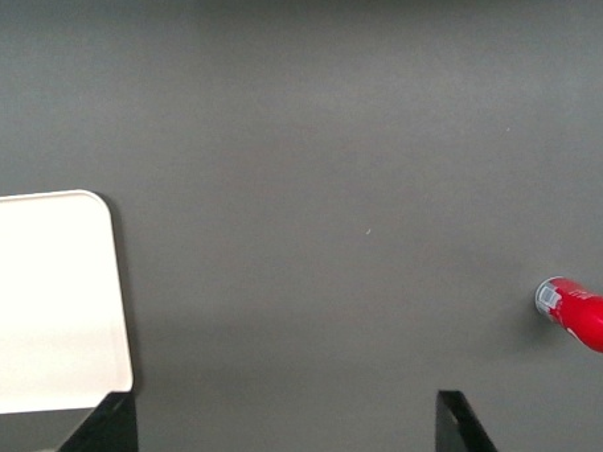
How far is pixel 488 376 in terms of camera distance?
609 mm

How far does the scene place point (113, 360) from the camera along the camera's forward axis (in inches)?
24.57

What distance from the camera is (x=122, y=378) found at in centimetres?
62.6

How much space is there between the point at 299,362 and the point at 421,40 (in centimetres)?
40.2

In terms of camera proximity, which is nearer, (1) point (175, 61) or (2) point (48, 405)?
(1) point (175, 61)

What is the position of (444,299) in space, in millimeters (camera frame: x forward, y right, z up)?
(601, 170, -87)

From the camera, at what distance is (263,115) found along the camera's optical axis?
586 millimetres

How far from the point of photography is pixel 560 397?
609mm

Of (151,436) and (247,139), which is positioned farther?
(151,436)

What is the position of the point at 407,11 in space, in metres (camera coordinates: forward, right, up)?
(0.567, 0.119, 0.241)

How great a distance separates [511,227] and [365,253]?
172 millimetres

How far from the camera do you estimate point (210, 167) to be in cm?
59.5

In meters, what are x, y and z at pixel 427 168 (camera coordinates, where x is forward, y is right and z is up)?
(0.585, 0.146, 0.066)

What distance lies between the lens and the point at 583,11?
1.833ft

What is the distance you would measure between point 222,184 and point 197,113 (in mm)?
87

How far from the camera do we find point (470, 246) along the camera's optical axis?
593mm

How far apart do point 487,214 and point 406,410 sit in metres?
0.256

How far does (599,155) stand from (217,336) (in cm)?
49.5

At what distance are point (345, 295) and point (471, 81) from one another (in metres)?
0.286

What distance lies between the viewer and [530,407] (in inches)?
24.08

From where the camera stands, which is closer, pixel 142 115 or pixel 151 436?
pixel 142 115
